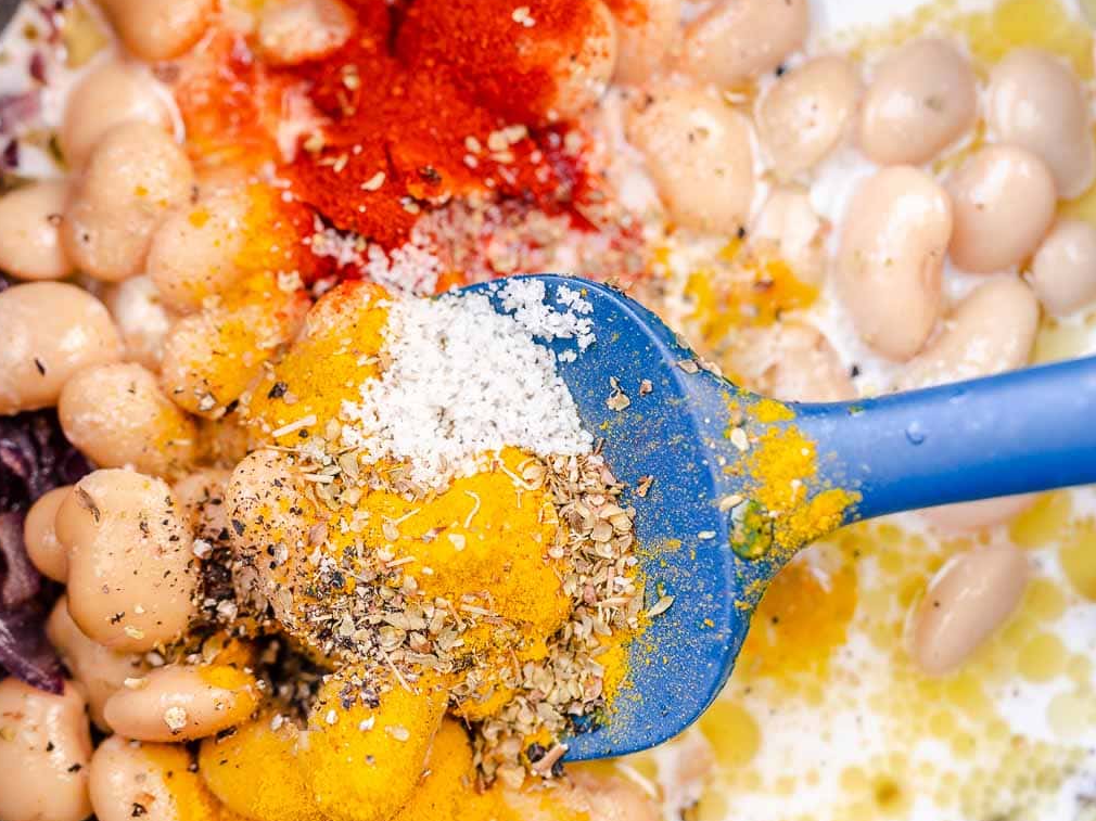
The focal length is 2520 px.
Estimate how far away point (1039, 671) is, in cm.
31.2
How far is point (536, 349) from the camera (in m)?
0.29
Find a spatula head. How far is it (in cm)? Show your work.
Pixel: (670, 511)
Opposite edges: (631, 299), (693, 721)
Apparent span = sqrt((693 - 631)**2 + (721 - 299)**2) = 427 px
Physical span ~ 4.9 cm
Distance from the camera = focal length * physical span / apparent span = 2520 * 4.9 / 427 = 28.9 cm
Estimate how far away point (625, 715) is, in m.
0.29
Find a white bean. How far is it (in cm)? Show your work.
Pixel: (894, 259)
Opposite edges: (889, 357), (901, 167)
Apparent span = sqrt((901 - 889)**2 + (357 - 167)**2) = 190 px
Physical span ~ 2.3 cm
Distance from the camera = focal length * physical span / apparent span = 2520 * 2.3 / 190 = 30.5 cm
